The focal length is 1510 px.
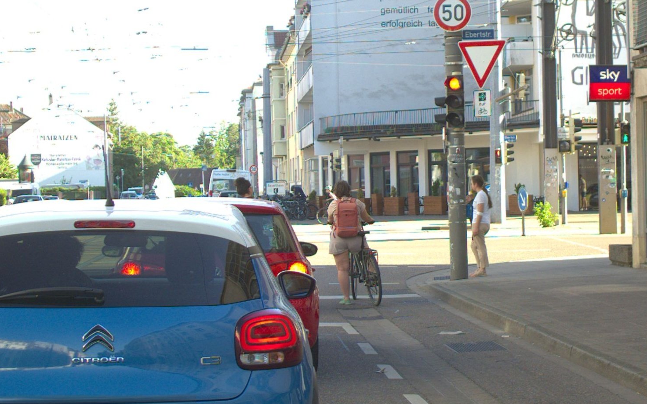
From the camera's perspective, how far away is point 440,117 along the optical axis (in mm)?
74237

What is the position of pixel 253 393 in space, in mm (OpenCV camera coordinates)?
(-263, 720, 5686)

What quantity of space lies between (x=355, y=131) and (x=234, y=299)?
6836 centimetres

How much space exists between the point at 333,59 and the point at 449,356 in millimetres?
60603

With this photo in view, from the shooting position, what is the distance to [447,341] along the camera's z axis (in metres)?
15.4

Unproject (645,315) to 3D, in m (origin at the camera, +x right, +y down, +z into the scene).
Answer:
(3.38, 1.18, 15.78)

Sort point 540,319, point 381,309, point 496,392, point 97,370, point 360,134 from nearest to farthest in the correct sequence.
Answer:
point 97,370
point 496,392
point 540,319
point 381,309
point 360,134

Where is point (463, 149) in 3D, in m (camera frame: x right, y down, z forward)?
(6.48, -2.44, 69.77)

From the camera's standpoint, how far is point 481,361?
1355 centimetres

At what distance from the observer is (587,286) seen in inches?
781

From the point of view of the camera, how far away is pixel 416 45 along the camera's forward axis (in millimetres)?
74152

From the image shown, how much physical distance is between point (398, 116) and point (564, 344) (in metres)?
60.6

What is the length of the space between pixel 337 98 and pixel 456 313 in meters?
55.8

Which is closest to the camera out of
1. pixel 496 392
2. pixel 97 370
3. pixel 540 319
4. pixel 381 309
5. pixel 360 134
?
pixel 97 370

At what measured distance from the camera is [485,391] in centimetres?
1151

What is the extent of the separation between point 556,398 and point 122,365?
5923mm

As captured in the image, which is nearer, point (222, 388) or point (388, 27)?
point (222, 388)

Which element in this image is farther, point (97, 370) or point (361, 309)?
point (361, 309)

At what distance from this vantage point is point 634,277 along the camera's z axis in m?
21.2

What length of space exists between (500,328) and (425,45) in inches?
2306

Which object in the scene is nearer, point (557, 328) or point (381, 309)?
point (557, 328)

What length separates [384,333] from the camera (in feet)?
55.1

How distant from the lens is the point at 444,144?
231 ft
